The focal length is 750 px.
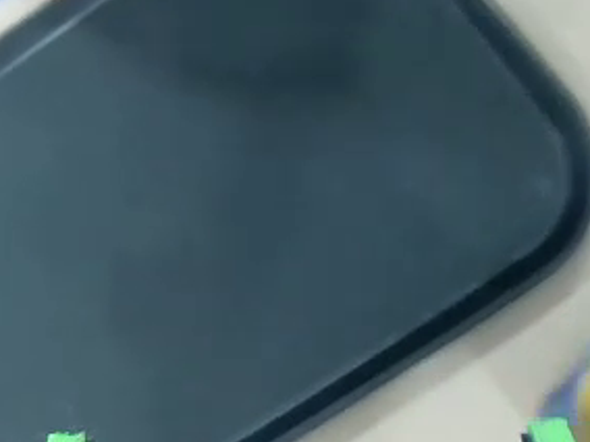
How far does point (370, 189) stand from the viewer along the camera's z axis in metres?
0.343

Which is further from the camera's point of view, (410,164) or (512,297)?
(410,164)

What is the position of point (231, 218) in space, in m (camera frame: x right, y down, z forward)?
(-0.030, -0.001, 0.351)

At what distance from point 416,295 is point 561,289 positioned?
0.216ft

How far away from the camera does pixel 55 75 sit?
391 millimetres

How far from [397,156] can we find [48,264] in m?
0.179

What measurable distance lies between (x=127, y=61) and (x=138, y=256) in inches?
4.18

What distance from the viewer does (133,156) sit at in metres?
0.369

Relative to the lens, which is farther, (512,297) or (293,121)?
(293,121)

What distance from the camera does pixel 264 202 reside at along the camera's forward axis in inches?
13.79

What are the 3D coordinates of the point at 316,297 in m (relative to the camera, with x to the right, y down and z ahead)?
(0.010, 0.034, 0.335)

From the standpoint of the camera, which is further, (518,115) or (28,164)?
(28,164)

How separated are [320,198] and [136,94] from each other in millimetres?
113

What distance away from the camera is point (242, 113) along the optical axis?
0.364 metres

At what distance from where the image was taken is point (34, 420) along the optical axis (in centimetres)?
34.4

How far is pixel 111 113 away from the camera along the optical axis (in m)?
0.378

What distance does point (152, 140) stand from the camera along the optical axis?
369 millimetres

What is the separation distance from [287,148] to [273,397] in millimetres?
116

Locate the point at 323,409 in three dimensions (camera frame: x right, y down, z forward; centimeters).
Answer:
(1.2, 8.0, 31.1)

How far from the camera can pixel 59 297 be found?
357 millimetres

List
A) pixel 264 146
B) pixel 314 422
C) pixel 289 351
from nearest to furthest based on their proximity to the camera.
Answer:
pixel 314 422, pixel 289 351, pixel 264 146

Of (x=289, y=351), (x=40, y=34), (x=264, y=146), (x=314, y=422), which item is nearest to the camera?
(x=314, y=422)

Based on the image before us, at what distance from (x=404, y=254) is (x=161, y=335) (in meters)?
0.118
